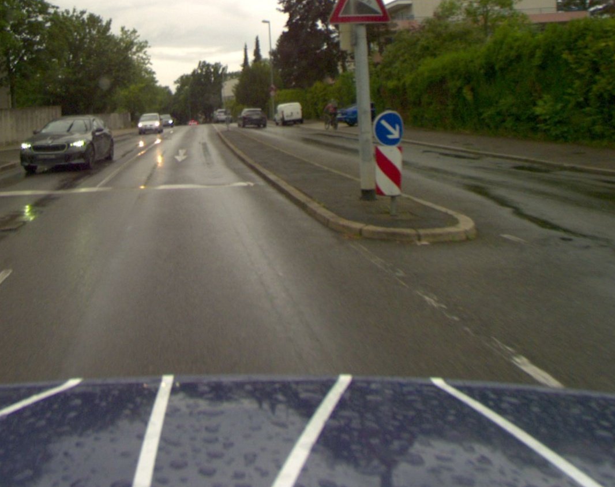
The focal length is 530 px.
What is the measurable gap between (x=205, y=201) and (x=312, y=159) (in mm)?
7220

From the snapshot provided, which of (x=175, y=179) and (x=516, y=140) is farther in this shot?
(x=516, y=140)

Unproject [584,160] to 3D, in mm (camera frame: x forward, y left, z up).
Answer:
(13965, -6053, 2045)

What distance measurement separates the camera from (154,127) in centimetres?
3677

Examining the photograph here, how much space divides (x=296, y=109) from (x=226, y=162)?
26689 mm

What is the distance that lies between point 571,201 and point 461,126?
20.5ft

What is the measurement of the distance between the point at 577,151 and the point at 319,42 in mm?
34912

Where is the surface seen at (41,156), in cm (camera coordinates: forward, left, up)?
(1222, 678, 201)

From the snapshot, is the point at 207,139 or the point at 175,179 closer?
the point at 175,179

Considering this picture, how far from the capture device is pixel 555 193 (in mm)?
17341

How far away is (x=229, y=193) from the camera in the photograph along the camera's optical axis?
9.81 meters

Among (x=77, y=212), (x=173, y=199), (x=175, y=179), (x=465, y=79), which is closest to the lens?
(x=77, y=212)

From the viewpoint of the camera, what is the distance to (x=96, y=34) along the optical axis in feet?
153

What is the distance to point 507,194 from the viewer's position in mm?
20021

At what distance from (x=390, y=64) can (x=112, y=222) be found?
2300 centimetres

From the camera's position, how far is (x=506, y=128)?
19.5 m

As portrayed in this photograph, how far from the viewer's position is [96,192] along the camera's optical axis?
996 cm

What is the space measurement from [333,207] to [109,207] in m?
3.73

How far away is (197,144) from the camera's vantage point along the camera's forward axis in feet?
75.0

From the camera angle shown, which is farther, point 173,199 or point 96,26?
point 96,26

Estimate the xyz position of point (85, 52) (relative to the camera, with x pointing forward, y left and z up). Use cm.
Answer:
(4530, 2132, 1774)

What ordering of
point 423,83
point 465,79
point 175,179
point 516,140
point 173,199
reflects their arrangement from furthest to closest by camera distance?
point 423,83 > point 465,79 > point 516,140 > point 175,179 > point 173,199

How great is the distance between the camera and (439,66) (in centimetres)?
2277
